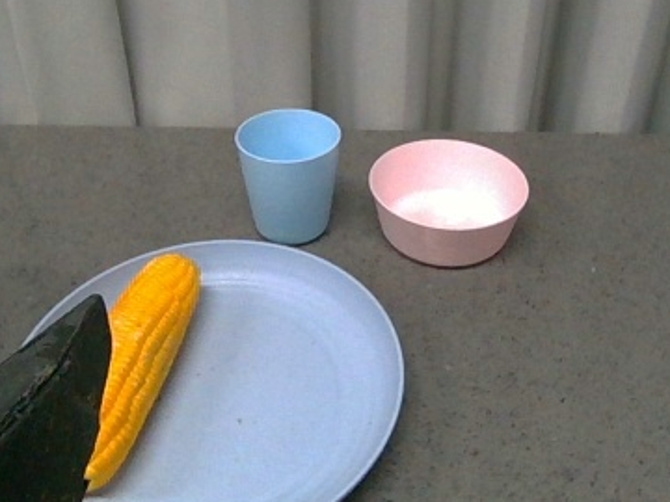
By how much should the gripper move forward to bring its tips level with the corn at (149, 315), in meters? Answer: Approximately 0.25 meters
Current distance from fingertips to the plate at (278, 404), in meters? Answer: Approximately 0.35 meters
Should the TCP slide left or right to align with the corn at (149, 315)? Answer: Left
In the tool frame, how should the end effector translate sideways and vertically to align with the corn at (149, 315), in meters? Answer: 0.12 meters left, 0.23 meters down
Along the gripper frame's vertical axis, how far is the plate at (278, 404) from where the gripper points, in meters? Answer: 0.27 meters down
